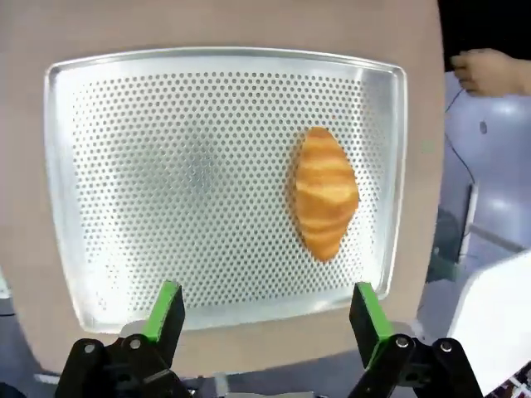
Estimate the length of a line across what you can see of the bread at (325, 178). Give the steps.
Physical span ≈ 13.7 cm
Opposite edges: (319, 259), (329, 132)
Apparent span = √((329 - 319)² + (259 - 132)²) = 127 px
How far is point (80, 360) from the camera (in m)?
0.07
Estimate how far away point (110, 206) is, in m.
0.28
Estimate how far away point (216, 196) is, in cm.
31.1
